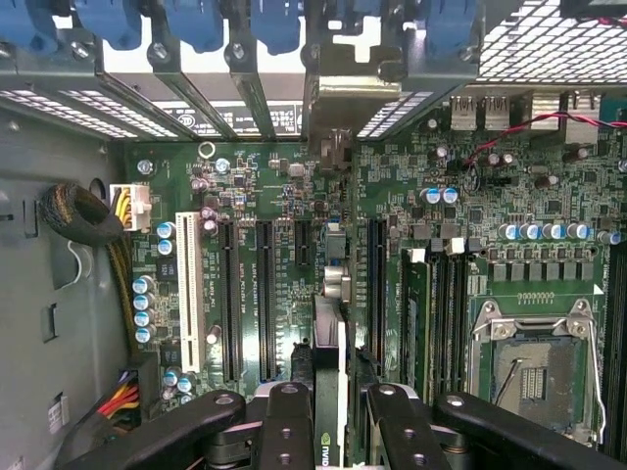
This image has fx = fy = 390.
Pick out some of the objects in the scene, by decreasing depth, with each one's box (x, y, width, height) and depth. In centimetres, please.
1. black RAM slot: [602, 243, 25, 219]; 22.9 cm
2. green motherboard: [125, 125, 502, 321]; 22.1 cm
3. black RAM slot: [447, 255, 22, 137]; 22.1 cm
4. black PCIe slot: [218, 221, 24, 161]; 21.5 cm
5. black PCIe slot: [256, 221, 20, 160]; 21.4 cm
6. black RAM slot: [294, 220, 19, 46]; 21.0 cm
7. blue capacitor: [441, 188, 17, 17]; 21.0 cm
8. blue capacitor: [420, 188, 21, 17]; 20.9 cm
9. blue capacitor: [135, 325, 21, 19]; 20.8 cm
10. black PCIe slot: [367, 220, 20, 156]; 20.8 cm
11. blue capacitor: [157, 240, 16, 16]; 20.6 cm
12. blue capacitor: [156, 221, 19, 18]; 20.6 cm
13. white PCI slot: [175, 212, 31, 161]; 20.1 cm
14. white power connector: [110, 184, 42, 47]; 19.2 cm
15. blue plastic clip: [425, 0, 51, 58]; 9.1 cm
16. blue plastic clip: [251, 0, 49, 55]; 9.0 cm
17. blue plastic clip: [165, 0, 58, 53]; 8.9 cm
18. blue plastic clip: [74, 0, 68, 51]; 8.8 cm

